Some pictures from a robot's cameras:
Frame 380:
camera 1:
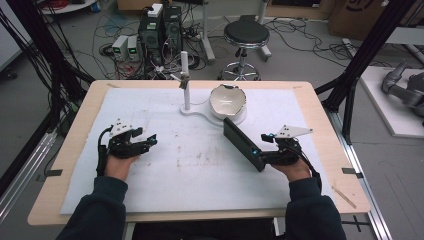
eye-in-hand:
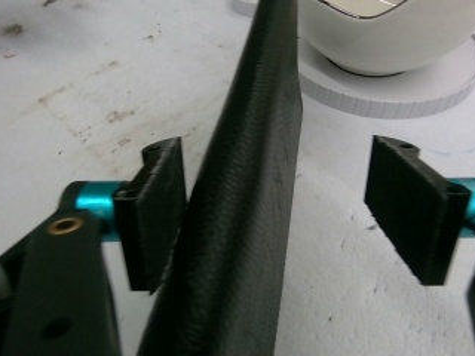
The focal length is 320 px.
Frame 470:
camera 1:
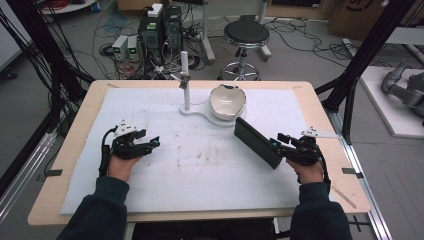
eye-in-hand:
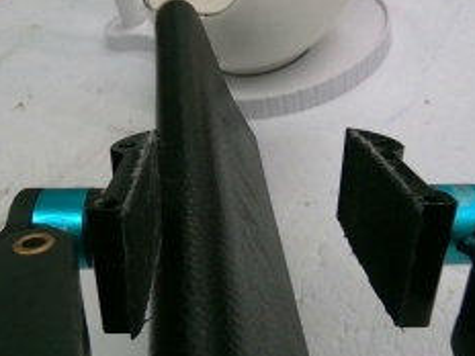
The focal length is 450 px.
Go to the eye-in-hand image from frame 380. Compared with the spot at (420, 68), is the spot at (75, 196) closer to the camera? Yep
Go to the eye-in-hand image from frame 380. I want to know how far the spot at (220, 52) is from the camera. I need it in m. 0.300 meters
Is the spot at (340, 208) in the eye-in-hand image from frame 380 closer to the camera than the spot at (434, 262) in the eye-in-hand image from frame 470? Nope
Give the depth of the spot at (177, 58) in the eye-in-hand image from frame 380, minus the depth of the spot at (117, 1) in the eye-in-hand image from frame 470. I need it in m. -0.090 meters
